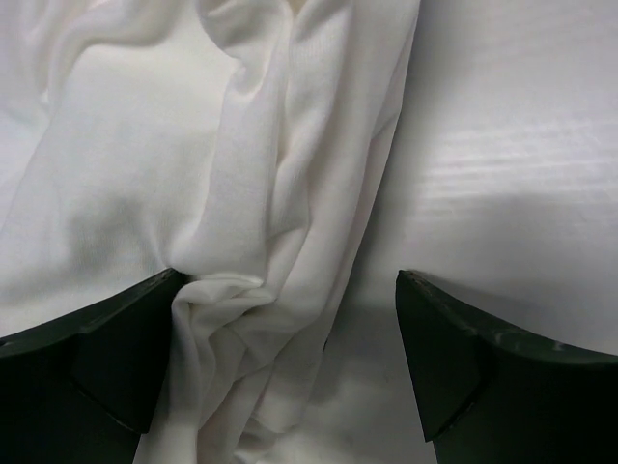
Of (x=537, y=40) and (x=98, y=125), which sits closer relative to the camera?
(x=537, y=40)

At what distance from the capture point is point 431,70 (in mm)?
141

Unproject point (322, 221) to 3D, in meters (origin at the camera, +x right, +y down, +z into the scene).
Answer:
(0.007, -0.004, 0.123)

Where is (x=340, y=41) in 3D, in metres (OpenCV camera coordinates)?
(0.011, -0.056, 0.110)

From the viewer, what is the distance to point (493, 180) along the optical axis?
0.13 metres

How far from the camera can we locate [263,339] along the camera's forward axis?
5.29 inches

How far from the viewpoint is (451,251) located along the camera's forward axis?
141mm

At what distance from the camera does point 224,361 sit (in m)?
0.13

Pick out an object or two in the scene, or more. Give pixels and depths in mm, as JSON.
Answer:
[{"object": "white t-shirt", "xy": [145, 145], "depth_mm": 146}]

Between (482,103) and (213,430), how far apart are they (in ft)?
0.50

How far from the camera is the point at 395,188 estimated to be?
0.490 feet

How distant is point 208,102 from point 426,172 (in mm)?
87

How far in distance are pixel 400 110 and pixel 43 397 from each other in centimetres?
12.9

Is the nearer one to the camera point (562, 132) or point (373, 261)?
point (562, 132)

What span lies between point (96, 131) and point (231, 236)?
3.19 inches

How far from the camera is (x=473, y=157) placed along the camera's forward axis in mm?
136

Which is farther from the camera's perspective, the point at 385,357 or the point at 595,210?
the point at 385,357

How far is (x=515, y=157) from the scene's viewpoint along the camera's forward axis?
0.13 m
